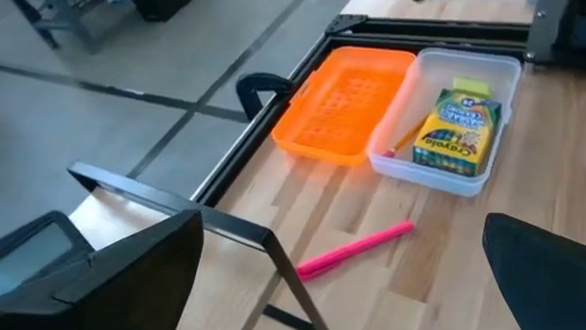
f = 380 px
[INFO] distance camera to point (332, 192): 46.1 cm
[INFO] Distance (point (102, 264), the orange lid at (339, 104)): 50.7 cm
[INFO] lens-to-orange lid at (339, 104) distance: 55.8 cm
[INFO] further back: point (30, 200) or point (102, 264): Point (30, 200)
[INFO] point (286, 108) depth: 58.2 cm
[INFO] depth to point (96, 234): 30.3 cm
